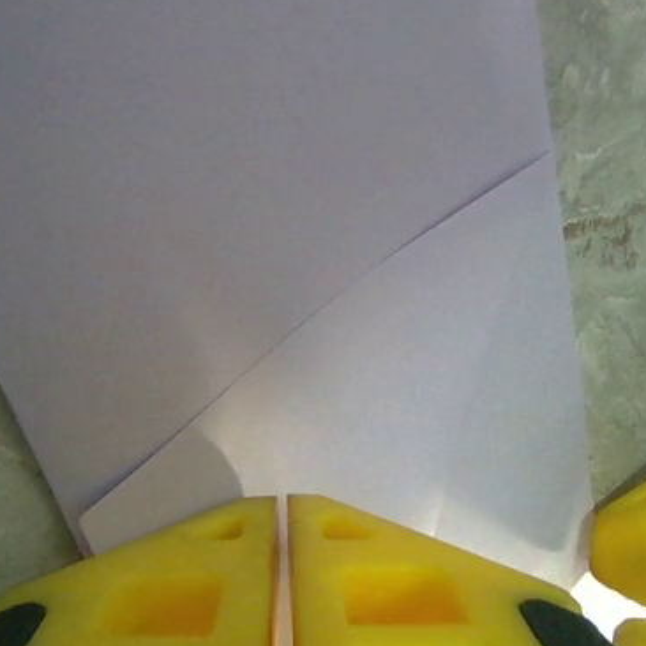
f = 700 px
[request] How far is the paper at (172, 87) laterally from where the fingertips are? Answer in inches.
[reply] left: 0.5 in
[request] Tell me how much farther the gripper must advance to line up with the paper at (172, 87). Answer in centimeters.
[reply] around 0.8 cm
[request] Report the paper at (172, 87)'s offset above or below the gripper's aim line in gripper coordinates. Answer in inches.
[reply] up: 2.3 in
